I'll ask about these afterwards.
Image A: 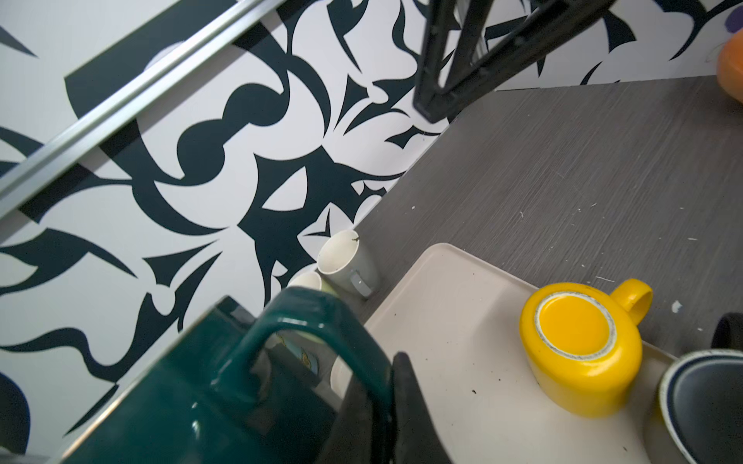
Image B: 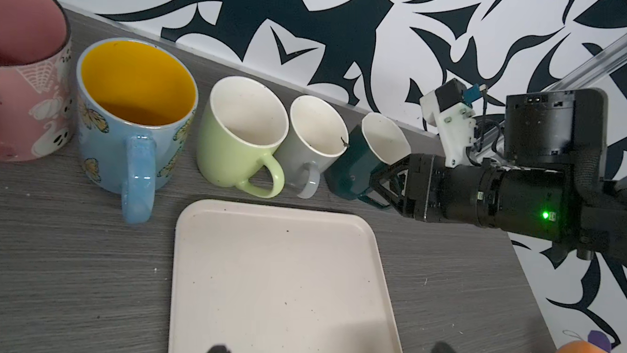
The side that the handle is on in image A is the right.
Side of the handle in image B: left.
